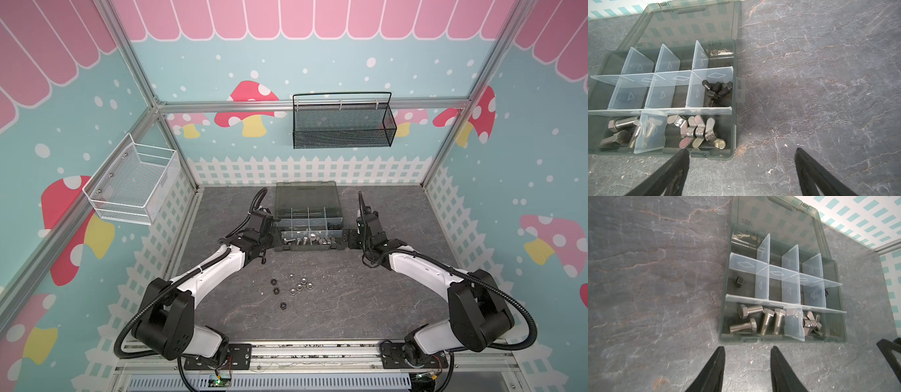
fingers to the silver screws near (765, 321) how far
Answer in metres. 0.134m
